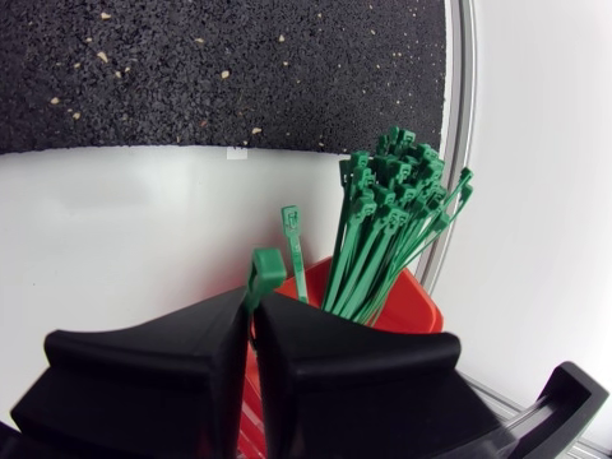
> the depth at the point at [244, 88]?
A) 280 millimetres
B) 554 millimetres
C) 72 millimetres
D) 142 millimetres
D) 142 millimetres
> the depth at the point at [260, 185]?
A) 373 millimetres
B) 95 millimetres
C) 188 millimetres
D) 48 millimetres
C) 188 millimetres
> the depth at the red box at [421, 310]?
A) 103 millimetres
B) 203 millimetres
B) 203 millimetres
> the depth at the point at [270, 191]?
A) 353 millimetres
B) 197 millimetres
B) 197 millimetres
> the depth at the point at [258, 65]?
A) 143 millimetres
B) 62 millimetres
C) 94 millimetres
A) 143 millimetres
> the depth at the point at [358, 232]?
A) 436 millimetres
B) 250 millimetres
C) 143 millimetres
C) 143 millimetres
